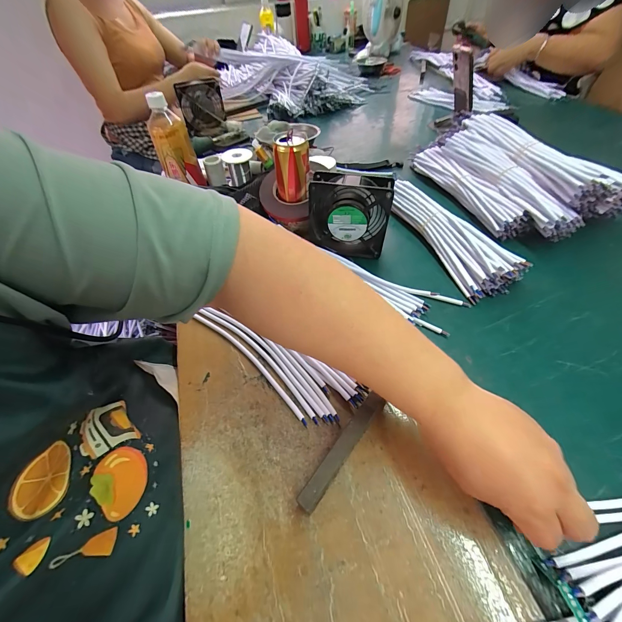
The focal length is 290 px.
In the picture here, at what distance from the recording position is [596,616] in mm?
198

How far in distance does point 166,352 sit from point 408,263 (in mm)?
424

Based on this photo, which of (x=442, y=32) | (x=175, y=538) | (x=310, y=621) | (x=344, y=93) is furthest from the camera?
(x=442, y=32)

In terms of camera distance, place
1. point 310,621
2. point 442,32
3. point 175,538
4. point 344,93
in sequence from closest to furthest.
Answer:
point 310,621
point 175,538
point 344,93
point 442,32

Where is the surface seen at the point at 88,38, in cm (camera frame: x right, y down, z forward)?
(-66.2, -80.8, 86.1)

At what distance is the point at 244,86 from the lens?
44.63 inches

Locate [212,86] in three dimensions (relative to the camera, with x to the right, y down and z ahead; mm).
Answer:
(-282, -639, 826)

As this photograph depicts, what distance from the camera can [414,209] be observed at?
517 mm

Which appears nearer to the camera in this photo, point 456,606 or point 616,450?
point 456,606

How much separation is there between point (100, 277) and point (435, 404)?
0.831ft

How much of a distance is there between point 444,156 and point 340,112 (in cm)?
54.6

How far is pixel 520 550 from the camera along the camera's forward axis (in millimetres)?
243

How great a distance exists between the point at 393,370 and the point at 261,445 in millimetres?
171

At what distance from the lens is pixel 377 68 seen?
120.9cm

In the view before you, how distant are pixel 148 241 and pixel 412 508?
30.8cm

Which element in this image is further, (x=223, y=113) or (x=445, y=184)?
(x=223, y=113)

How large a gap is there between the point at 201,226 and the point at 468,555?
33.5 centimetres

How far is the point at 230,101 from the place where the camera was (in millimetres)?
1003

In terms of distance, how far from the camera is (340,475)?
0.930 ft

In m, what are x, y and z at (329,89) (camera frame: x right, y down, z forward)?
(0.060, -0.704, 0.921)

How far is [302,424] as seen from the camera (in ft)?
1.036

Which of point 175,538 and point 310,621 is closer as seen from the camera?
point 310,621

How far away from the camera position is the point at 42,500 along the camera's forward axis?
0.619 ft
